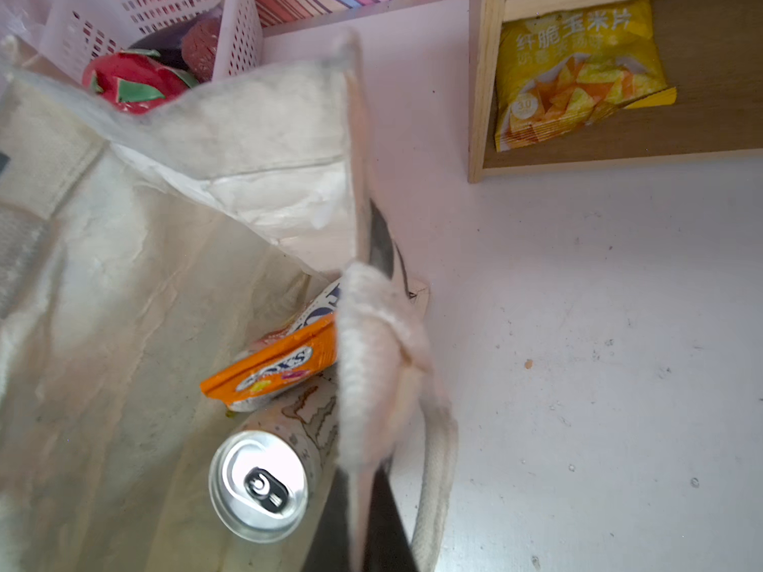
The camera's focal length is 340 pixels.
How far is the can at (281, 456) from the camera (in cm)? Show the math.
True span ~ 5.1 cm
Edge pixels: (231, 433), (321, 474)
Apparent span = sqrt((321 - 231)**2 + (474 - 433)**2) = 99 px
Distance from the camera = focal length * true span / apparent span = 340 * 5.1 / 99 = 17.5 cm
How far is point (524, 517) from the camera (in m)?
0.27
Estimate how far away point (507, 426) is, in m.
0.28
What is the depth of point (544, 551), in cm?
25.6
